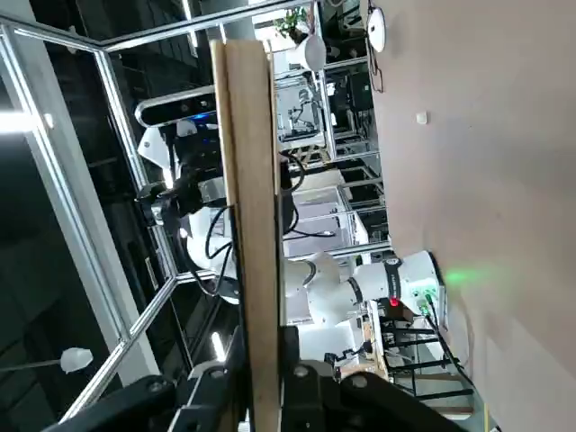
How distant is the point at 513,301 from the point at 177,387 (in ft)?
2.23

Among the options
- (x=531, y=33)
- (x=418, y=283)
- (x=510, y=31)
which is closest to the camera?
(x=531, y=33)

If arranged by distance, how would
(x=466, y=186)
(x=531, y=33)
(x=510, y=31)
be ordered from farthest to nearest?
(x=466, y=186)
(x=510, y=31)
(x=531, y=33)

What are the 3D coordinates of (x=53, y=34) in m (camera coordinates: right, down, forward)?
(-0.852, -0.662, 1.251)

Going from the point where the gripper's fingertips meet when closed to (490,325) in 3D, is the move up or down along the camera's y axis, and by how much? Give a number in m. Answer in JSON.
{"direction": "down", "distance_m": 0.173}

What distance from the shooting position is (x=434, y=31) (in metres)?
0.78

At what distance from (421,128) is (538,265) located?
55.5cm

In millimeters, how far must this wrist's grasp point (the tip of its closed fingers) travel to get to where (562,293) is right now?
514

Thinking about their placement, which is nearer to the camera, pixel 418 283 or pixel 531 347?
pixel 531 347

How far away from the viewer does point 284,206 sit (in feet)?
1.03

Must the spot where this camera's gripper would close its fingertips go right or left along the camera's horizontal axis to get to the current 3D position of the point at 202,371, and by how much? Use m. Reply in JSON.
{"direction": "left", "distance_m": 0.019}

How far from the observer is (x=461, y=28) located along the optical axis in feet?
2.15

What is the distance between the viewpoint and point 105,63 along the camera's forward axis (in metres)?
1.52

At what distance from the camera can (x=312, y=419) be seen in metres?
0.08

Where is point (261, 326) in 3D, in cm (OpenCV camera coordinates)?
(-0.9, 3.7, 11.9)

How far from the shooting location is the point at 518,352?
0.63m

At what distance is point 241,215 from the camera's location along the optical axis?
10.8cm

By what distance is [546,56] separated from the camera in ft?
1.45

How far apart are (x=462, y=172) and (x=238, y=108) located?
0.76m

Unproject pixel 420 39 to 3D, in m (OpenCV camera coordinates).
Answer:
(0.330, -0.448, 0.869)

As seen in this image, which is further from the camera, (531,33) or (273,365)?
(531,33)

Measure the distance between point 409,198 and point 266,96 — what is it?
121.9 cm

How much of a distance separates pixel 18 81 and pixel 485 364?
152.8 cm

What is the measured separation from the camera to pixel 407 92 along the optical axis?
1048 mm

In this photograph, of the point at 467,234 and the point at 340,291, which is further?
the point at 340,291

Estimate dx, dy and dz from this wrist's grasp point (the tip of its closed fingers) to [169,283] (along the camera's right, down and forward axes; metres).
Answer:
(-0.611, 0.285, 1.647)

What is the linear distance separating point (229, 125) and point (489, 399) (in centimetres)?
95.3
